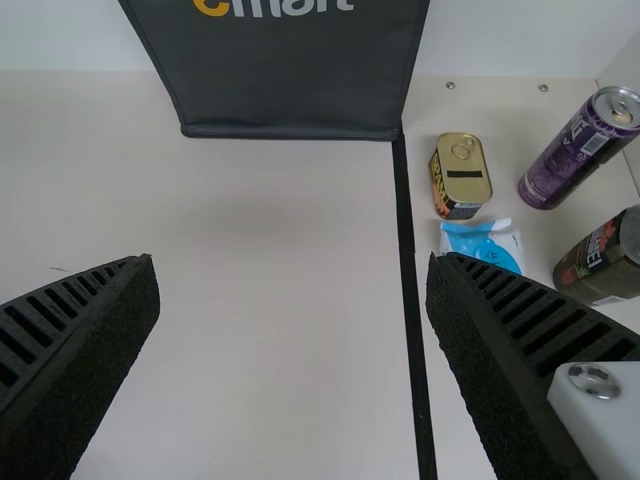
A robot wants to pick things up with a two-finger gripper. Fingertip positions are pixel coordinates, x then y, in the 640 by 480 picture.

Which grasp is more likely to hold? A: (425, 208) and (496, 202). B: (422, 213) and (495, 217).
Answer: A

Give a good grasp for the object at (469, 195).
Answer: [[426, 202], [492, 207]]

